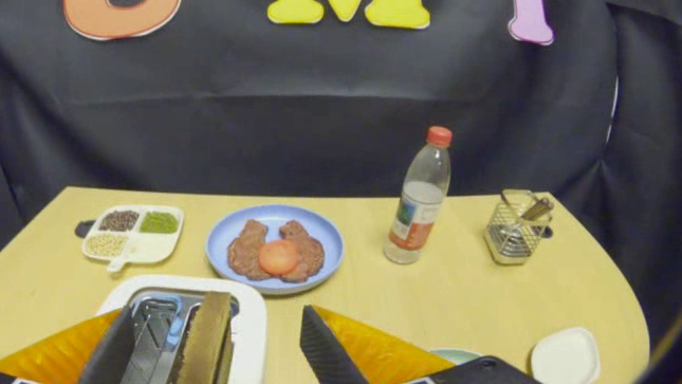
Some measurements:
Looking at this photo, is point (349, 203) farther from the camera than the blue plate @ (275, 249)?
yes

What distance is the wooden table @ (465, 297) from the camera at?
~47.9 centimetres

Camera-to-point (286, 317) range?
~41.7 centimetres

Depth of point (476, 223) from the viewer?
~67.4 centimetres

